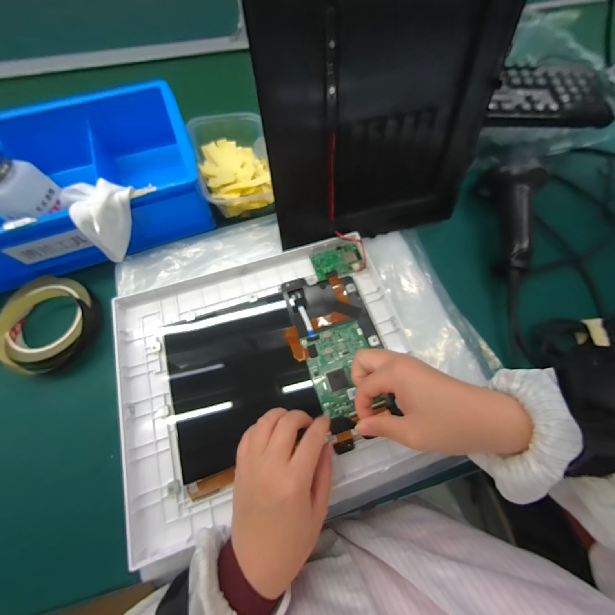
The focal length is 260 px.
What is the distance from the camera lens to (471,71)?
0.25 m

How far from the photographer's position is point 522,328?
312mm

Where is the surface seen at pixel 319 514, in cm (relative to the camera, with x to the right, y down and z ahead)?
(0.9, 15.8, 19.8)

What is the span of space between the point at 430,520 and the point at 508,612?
8.4 centimetres

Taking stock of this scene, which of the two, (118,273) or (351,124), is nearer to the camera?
(351,124)

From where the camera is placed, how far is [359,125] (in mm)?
253

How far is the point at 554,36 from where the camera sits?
1.463ft

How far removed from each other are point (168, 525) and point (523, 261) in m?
0.47

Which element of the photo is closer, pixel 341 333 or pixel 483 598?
pixel 483 598

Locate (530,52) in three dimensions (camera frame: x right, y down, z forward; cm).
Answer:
(41.6, -47.6, 48.5)

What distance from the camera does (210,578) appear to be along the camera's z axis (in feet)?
0.57

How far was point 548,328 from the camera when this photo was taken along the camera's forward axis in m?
0.31

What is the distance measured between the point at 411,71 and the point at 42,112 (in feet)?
1.35

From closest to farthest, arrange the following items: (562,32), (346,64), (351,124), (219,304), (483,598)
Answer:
(483,598), (346,64), (351,124), (219,304), (562,32)

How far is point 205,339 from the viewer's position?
1.08m

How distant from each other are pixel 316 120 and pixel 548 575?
1.262 ft

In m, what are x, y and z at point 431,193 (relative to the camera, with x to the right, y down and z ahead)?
(0.155, -0.143, 0.327)

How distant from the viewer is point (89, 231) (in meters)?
0.28

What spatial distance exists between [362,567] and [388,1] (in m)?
0.45

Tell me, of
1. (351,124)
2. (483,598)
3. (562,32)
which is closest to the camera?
(483,598)

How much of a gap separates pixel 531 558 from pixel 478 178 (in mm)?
437

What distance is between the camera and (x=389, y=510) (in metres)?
0.27

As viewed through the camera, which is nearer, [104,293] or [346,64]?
[346,64]
